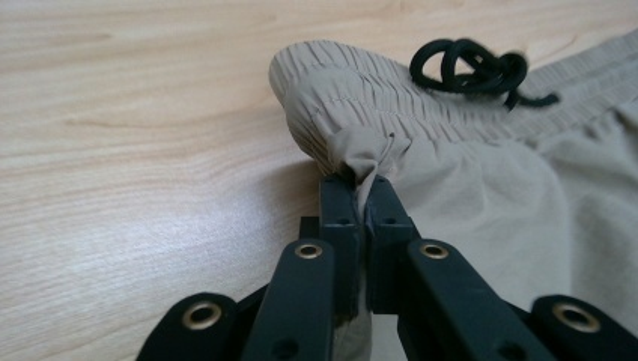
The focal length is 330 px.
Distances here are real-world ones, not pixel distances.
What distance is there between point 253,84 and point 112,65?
74 mm

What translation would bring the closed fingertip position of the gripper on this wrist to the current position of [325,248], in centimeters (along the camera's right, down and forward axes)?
(-0.9, 0.9, -3.9)

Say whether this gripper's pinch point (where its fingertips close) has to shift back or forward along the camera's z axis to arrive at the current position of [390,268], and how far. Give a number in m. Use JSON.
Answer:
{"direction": "back", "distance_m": 0.032}

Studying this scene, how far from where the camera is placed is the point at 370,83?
0.17 m

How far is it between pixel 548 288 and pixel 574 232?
0.140ft

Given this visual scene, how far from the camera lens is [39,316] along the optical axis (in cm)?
11.2

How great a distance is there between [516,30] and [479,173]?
0.16 m

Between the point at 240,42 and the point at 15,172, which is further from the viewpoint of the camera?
the point at 240,42

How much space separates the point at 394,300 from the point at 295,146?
0.337 ft

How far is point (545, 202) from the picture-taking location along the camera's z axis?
0.591 ft

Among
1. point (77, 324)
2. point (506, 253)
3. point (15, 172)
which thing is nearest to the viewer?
point (77, 324)

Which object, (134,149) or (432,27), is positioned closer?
(134,149)

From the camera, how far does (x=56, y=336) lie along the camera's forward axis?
0.362 feet

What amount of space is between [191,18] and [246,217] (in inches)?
5.38

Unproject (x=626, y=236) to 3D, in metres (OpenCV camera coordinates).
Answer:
(0.164, 0.030, 0.172)

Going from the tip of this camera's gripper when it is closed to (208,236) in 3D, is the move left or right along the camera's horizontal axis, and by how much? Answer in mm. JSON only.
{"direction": "left", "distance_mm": 57}

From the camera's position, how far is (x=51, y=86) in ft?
0.52

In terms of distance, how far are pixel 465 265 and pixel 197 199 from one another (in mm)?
114

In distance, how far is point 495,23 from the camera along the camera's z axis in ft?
0.86

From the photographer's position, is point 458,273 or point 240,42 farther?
point 240,42

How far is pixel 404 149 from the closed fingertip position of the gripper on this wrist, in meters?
0.07

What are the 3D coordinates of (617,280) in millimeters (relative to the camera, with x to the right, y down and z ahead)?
(150, 51, 162)

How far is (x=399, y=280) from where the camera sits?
0.258 ft

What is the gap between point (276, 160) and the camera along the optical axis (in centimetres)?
16.1

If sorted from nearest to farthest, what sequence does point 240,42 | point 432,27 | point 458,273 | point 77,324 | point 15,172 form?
point 458,273
point 77,324
point 15,172
point 240,42
point 432,27

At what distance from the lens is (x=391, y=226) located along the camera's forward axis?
0.261 ft

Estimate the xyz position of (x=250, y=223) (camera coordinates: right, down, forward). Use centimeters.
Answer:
(-2.9, 1.9, 14.3)
